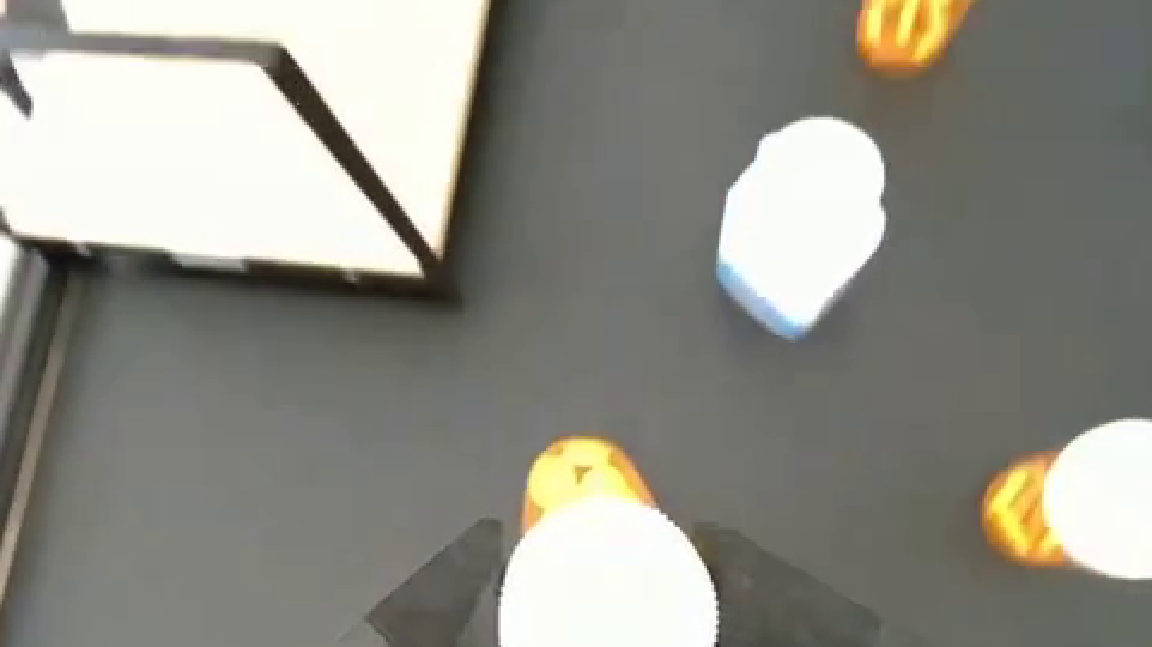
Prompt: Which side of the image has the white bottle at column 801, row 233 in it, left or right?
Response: Right.

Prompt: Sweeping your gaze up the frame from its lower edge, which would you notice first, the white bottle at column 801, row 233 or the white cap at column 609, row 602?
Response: The white cap.

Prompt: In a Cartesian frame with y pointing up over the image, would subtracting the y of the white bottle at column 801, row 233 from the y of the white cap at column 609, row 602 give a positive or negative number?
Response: Negative.

